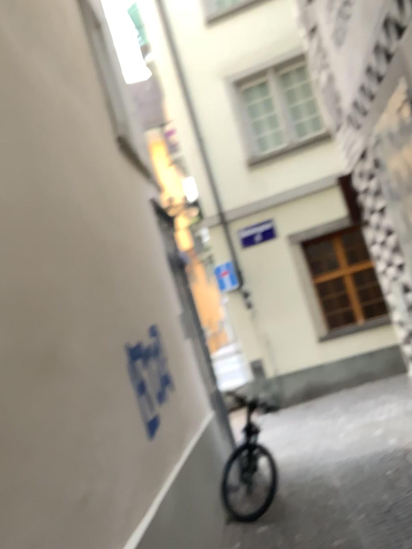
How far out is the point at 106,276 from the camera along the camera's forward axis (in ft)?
13.3

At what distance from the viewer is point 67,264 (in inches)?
126

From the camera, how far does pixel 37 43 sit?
428cm

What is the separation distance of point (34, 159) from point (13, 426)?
1584 millimetres

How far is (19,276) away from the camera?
2448 mm

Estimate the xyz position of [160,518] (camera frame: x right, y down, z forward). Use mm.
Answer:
(-242, 1292, 3380)

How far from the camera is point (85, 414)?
2.76m

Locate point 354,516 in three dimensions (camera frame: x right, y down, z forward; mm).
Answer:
(1105, 1794, 4731)

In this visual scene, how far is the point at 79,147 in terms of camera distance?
451 centimetres

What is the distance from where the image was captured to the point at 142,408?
4.07 meters

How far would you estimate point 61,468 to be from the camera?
2.28 m

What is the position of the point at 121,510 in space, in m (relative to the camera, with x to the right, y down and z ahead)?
(-0.38, 1.06, 2.87)

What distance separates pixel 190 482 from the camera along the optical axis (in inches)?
183
